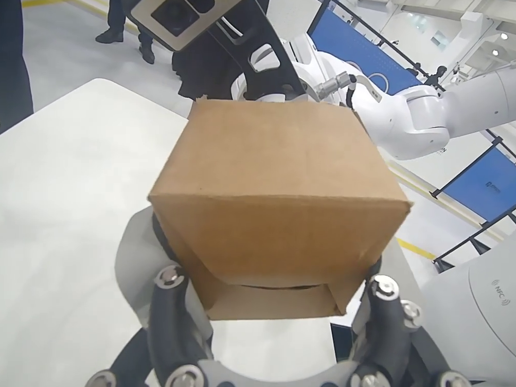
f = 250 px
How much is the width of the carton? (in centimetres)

7.7 cm

